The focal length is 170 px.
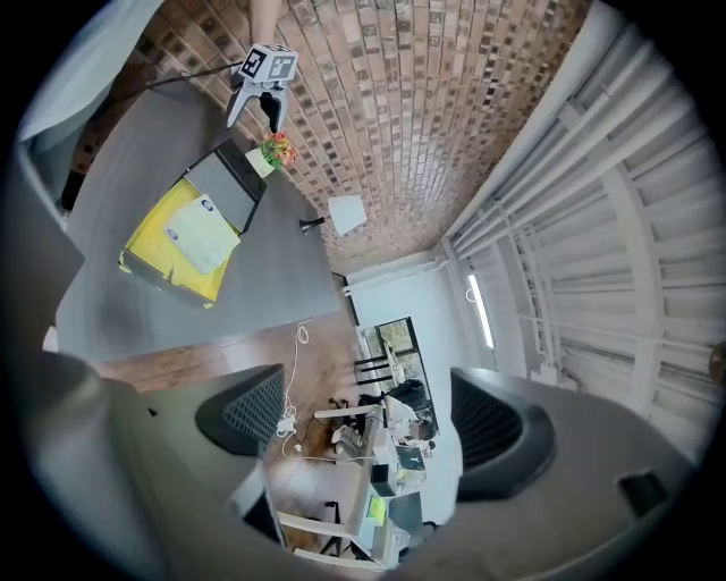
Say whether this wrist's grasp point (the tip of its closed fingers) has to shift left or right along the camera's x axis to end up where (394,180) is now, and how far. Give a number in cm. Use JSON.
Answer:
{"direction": "right", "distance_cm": 22.3}

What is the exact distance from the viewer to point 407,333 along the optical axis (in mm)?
4061

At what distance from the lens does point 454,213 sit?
2071 millimetres

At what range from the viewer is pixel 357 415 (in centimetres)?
178.3

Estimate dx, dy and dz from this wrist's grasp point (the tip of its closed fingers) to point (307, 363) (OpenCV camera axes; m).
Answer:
(-0.658, 0.822, 1.709)

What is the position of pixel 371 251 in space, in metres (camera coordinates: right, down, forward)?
(0.097, -0.617, 2.843)

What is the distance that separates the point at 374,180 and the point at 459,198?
1153mm

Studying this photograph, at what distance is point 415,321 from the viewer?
3.905 metres

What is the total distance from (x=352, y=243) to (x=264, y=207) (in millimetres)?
1665

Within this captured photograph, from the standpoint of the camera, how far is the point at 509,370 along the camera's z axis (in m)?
2.459

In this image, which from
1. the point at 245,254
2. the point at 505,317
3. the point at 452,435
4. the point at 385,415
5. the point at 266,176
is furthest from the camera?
the point at 452,435

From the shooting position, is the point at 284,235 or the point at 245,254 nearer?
the point at 245,254

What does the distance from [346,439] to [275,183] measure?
233.5 cm

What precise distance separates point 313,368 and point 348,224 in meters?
1.748

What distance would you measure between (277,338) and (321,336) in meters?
0.931

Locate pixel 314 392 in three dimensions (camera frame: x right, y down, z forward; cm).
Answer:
(-58.2, 119.3, 173.1)

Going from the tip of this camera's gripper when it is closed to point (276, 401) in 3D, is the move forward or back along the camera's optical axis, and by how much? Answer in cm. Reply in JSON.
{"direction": "back", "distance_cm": 3.4}

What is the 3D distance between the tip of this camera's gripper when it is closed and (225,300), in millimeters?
407

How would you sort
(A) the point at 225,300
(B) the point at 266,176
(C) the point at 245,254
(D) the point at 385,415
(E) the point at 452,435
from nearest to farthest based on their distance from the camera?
1. (A) the point at 225,300
2. (C) the point at 245,254
3. (B) the point at 266,176
4. (D) the point at 385,415
5. (E) the point at 452,435

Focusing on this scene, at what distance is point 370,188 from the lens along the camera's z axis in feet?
3.914

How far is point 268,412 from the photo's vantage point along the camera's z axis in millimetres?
64

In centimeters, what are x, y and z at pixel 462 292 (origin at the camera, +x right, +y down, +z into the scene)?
(187.8, 8.6, 306.5)

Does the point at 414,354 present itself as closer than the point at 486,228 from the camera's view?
No

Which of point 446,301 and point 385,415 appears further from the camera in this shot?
point 446,301

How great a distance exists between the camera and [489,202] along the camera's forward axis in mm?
1859

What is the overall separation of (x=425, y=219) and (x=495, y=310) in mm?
2224

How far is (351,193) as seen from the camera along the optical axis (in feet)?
3.910
